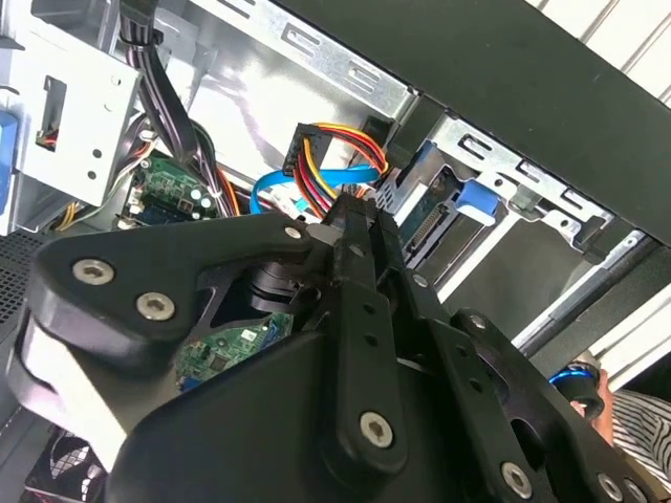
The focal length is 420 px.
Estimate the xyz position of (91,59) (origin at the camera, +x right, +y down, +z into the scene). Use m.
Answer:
(-0.082, -0.065, 0.139)

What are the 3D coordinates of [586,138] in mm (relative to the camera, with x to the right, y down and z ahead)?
(84, -37, 137)

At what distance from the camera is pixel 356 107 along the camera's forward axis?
0.304 metres

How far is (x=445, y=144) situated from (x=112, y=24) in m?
0.153

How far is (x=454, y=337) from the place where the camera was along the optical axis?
0.097m

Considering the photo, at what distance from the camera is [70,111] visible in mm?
149

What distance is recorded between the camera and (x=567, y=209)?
0.517ft

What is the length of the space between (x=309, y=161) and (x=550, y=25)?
0.092 meters

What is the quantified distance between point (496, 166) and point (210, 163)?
168 millimetres

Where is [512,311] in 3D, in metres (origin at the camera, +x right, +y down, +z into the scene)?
(0.094, 0.033, 0.219)

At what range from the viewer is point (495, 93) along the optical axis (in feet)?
0.429

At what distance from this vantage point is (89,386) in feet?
0.207

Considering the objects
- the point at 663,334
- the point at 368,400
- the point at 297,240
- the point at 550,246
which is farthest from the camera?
the point at 663,334

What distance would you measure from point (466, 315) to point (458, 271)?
0.249 feet

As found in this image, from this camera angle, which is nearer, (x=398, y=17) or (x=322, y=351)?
(x=322, y=351)

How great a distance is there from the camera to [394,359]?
80mm

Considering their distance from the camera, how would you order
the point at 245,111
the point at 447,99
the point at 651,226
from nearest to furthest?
the point at 447,99, the point at 651,226, the point at 245,111

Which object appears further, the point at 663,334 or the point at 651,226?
the point at 663,334

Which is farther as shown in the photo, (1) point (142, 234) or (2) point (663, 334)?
(2) point (663, 334)

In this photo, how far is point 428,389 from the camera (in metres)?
0.087

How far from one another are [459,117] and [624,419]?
81.7 cm

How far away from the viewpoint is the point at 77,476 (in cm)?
32.2

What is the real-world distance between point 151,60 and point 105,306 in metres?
0.140
